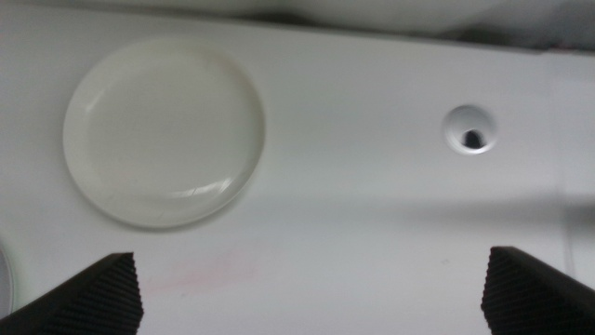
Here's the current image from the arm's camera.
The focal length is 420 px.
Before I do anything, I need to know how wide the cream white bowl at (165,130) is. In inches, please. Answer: 7.6 inches
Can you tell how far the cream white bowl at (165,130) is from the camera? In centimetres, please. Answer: 41.7 centimetres
